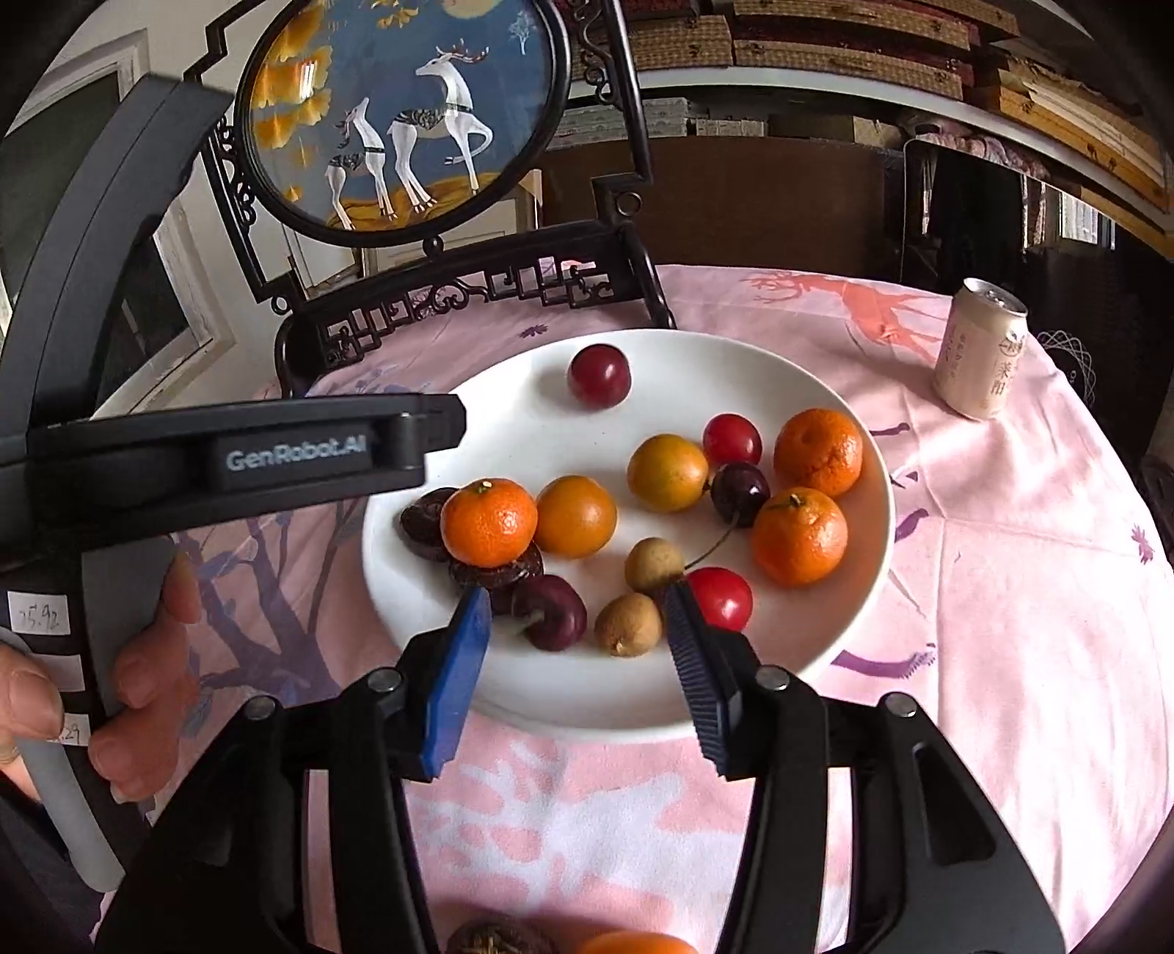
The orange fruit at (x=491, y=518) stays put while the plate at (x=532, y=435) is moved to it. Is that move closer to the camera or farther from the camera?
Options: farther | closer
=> closer
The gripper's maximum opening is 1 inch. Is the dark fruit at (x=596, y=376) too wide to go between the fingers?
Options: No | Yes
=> Yes
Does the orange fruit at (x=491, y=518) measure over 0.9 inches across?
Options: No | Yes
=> Yes
